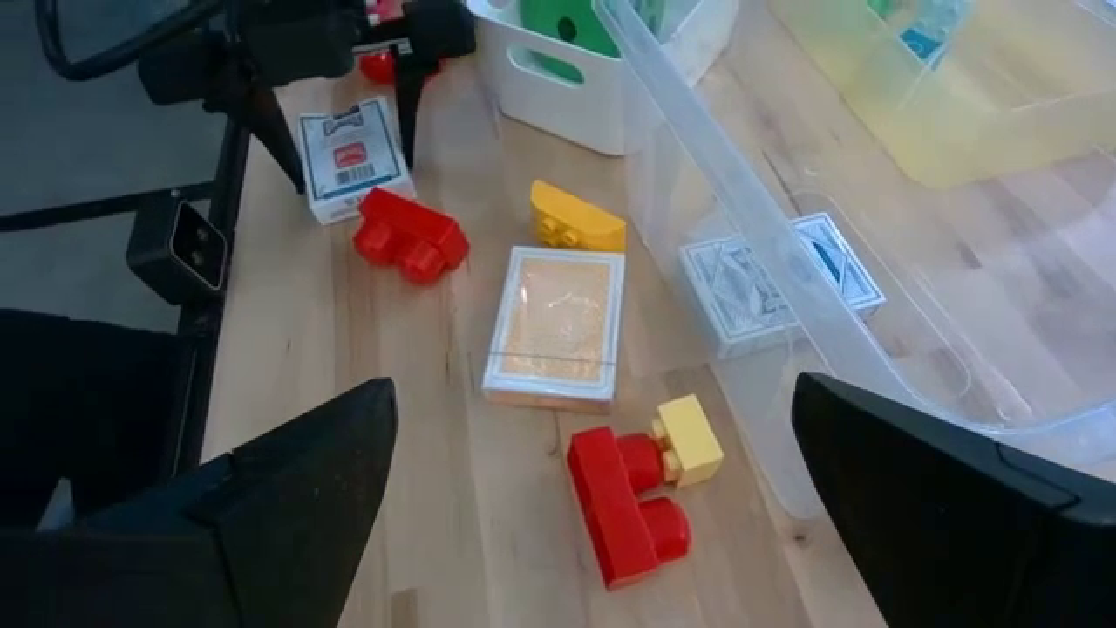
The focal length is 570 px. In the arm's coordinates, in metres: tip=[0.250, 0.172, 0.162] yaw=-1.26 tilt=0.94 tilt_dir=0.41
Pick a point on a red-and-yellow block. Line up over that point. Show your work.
Red-and-yellow block: at (633, 489)
Going straight down, the gripper lands at: (628, 551)
Offset right in the picture ≈ 0.004 m
Offset up in the picture ≈ 0.028 m
Picture right, in the arm's axes = (cos(yaw), sin(yaw)) = (cos(-1.26), sin(-1.26)) = (0.306, -0.952)
Picture up, in the arm's axes = (-sin(yaw), cos(yaw)) = (0.952, 0.306)
Move = offset right × picture right + offset up × picture up = 0.004 × (0.306, -0.952) + 0.028 × (0.952, 0.306) = (0.028, 0.005) m
New position = tip + move = (0.250, 0.172) + (0.028, 0.005) = (0.278, 0.177) m
Distance to move = √(0.028² + 0.005²) = 0.028 m
Lined up before moving (within 0.02 m)? 0.028 ≥ 0.02, so no
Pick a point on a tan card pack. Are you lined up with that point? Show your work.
Tan card pack: at (557, 323)
Going straight down, the gripper lands at: (628, 551)
Offset right in the picture ≈ -0.031 m
Offset up in the picture ≈ 0.116 m
Picture right, in the arm's axes = (cos(yaw), sin(yaw)) = (cos(-1.26), sin(-1.26)) = (0.306, -0.952)
Picture up, in the arm's axes = (-sin(yaw), cos(yaw)) = (0.952, 0.306)
Move = offset right × picture right + offset up × picture up = -0.031 × (0.306, -0.952) + 0.116 × (0.952, 0.306) = (0.101, 0.065) m
New position = tip + move = (0.250, 0.172) + (0.101, 0.065) = (0.351, 0.237) m
Distance to move = √(0.101² + 0.065²) = 0.120 m
Lined up (within 0.02 m)? 0.120 ≥ 0.02, so no
